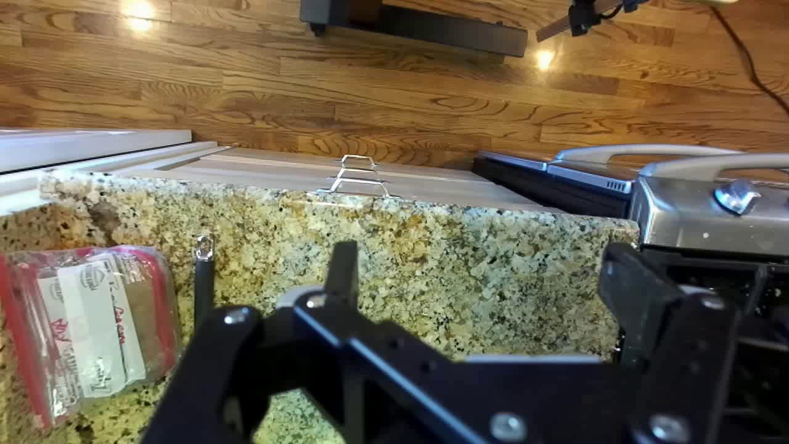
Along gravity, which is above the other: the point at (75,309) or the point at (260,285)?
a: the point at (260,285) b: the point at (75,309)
b
